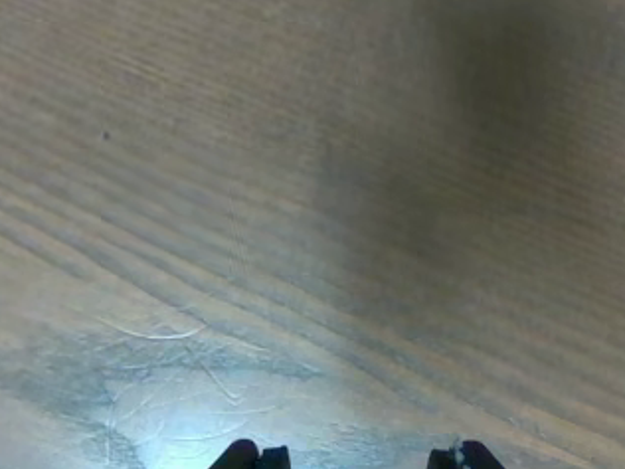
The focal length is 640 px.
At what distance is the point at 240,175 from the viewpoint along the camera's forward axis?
9.27 inches

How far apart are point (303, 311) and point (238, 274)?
27mm

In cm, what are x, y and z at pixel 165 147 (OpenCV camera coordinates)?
(-5.3, -3.1, 23.8)

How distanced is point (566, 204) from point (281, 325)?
113 millimetres

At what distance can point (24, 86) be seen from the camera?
0.794 feet

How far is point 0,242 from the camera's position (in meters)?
0.235

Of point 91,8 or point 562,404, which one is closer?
point 562,404

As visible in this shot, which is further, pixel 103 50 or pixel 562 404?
pixel 103 50

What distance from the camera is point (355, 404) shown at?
0.224 m

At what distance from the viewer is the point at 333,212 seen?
23.3 cm

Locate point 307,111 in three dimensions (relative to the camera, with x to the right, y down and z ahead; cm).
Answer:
(-0.1, -4.5, 23.8)

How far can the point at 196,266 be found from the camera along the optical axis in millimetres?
232

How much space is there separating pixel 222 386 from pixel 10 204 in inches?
3.93

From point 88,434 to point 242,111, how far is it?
4.96 inches

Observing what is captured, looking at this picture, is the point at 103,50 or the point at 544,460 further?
the point at 103,50

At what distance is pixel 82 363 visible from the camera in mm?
229

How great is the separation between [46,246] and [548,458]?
193mm

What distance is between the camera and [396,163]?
23.4 centimetres

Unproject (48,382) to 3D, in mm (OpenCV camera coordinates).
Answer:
(-92, 52, 229)

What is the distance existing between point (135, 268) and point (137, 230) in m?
0.013

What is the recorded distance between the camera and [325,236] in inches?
9.13
